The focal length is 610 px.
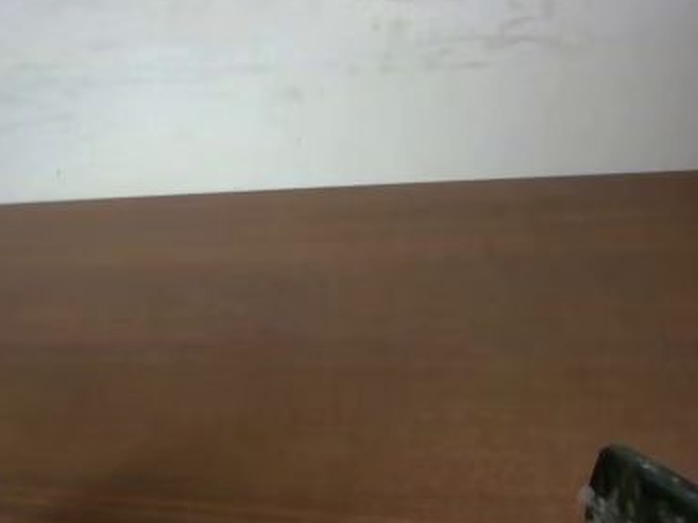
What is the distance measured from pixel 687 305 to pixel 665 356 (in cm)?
6.3

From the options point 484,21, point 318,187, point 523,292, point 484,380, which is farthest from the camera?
point 318,187

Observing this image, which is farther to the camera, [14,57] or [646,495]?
[14,57]

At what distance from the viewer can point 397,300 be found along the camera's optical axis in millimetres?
447

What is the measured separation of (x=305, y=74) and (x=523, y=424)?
380 millimetres

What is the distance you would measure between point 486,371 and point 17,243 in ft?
1.489

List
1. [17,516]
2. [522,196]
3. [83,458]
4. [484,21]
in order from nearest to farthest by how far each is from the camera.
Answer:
1. [17,516]
2. [83,458]
3. [484,21]
4. [522,196]

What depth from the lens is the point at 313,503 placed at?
11.71 inches

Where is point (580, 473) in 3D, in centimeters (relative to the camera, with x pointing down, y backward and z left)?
(10.3, -30.9, -11.2)

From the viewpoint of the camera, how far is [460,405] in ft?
1.156

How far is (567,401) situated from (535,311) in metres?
0.087

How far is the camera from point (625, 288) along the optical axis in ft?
1.465

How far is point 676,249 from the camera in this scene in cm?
48.8

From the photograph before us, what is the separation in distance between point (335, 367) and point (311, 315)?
62 millimetres

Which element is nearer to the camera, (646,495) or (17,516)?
(646,495)

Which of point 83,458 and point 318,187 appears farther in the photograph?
point 318,187

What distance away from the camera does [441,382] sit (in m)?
0.370

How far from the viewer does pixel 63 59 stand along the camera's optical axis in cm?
57.4

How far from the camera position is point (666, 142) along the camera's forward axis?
0.598 metres

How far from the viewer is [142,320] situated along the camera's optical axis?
442 mm

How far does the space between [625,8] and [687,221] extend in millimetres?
187

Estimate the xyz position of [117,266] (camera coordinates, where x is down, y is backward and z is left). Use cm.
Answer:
(0.4, -51.6, 20.2)

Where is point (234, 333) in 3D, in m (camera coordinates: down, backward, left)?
(0.051, -0.422, 0.081)
